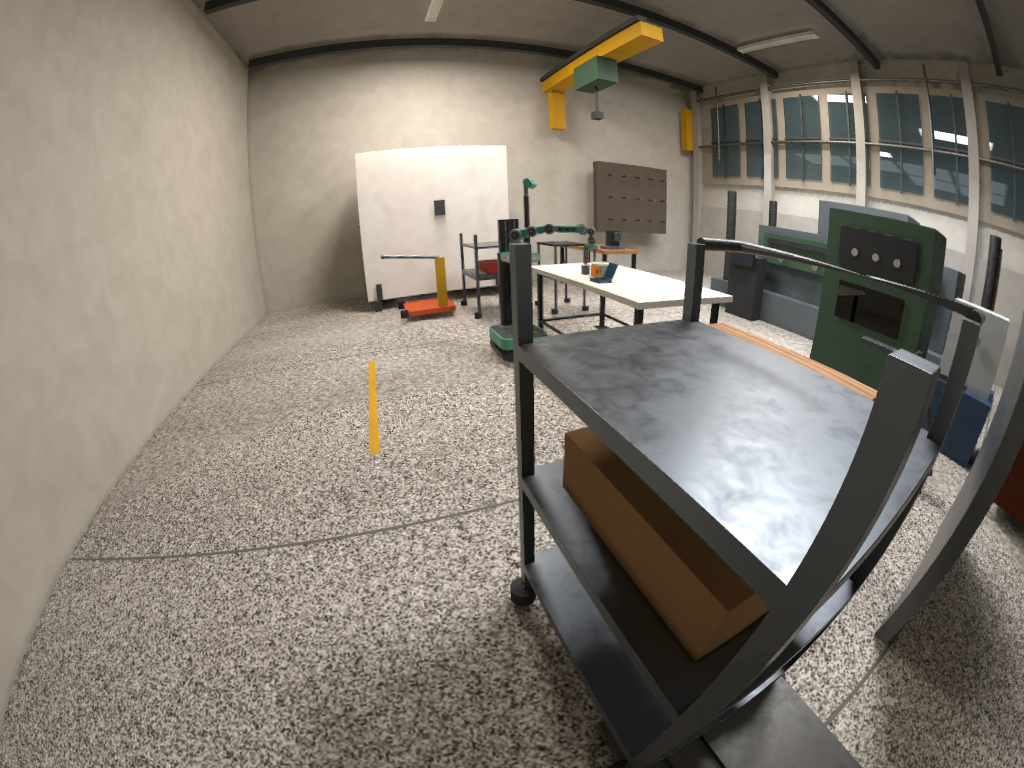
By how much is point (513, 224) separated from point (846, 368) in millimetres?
3497

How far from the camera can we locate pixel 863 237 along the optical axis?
2239 millimetres

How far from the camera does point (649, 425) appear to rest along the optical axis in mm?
576

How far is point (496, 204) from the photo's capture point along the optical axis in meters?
6.01

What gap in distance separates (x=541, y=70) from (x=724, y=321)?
21.568ft

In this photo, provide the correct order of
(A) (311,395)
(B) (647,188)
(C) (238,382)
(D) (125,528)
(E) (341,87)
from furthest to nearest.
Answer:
1. (B) (647,188)
2. (E) (341,87)
3. (C) (238,382)
4. (A) (311,395)
5. (D) (125,528)

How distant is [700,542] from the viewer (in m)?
0.61

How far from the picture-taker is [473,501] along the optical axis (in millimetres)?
1966

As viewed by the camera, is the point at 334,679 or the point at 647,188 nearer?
the point at 334,679

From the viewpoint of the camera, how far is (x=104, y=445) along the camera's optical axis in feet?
5.89

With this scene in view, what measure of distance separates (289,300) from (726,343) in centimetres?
795.9

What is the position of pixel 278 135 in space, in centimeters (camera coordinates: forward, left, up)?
(550.7, 448.2, 477.0)

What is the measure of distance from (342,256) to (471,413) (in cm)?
579.4

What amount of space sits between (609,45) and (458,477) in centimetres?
651.7

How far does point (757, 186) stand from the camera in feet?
22.59

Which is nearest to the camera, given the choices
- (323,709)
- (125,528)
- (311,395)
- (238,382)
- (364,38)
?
(323,709)

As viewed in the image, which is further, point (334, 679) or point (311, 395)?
point (311, 395)

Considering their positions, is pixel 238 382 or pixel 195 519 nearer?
pixel 195 519

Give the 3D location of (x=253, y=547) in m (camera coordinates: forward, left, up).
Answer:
(1.572, 1.318, -0.834)

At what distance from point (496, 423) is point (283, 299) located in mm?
6406

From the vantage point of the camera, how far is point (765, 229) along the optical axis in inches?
187.45

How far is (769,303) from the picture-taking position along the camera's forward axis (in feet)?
15.92

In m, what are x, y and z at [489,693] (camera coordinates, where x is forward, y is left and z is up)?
(1.024, 0.075, -1.037)
